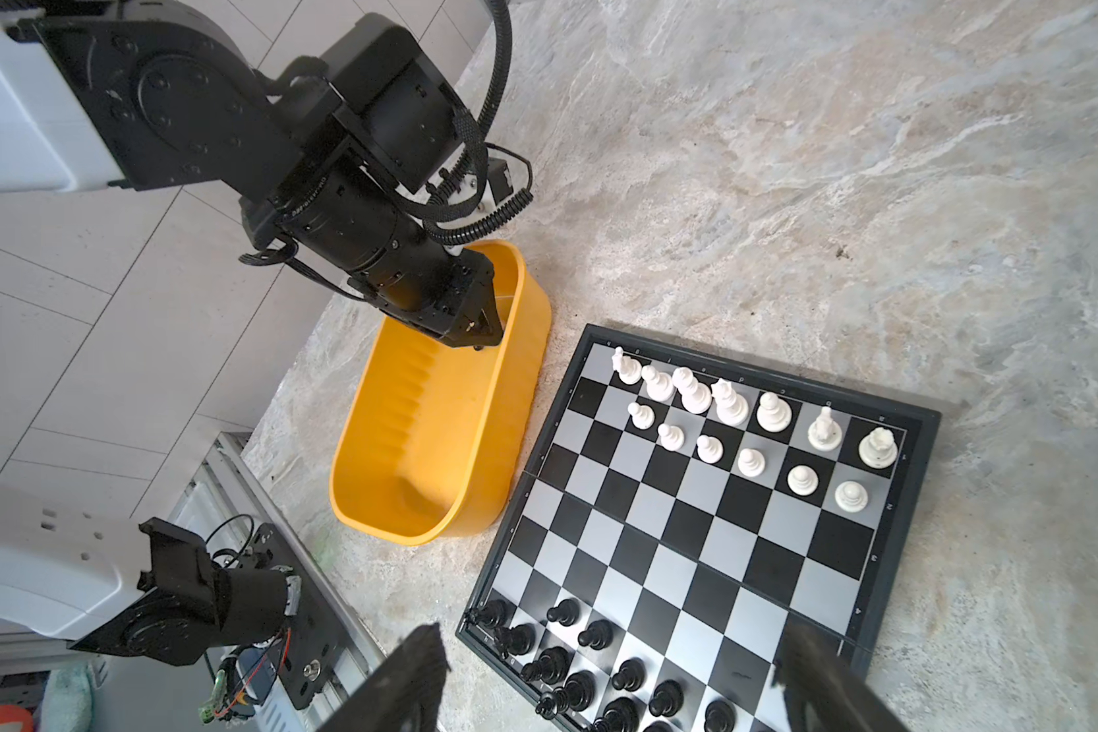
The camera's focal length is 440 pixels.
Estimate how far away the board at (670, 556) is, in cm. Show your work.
True span ≈ 25.3 cm
Edge pixels: (506, 509), (880, 618)
Apparent span = √((880 − 506)² + (618 − 509)²) = 390 px
Distance = focal length × true span / apparent span = 440 × 25.3 / 390 = 28.5 cm
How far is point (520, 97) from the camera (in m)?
0.568
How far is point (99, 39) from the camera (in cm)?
17.1
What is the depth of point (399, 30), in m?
0.242
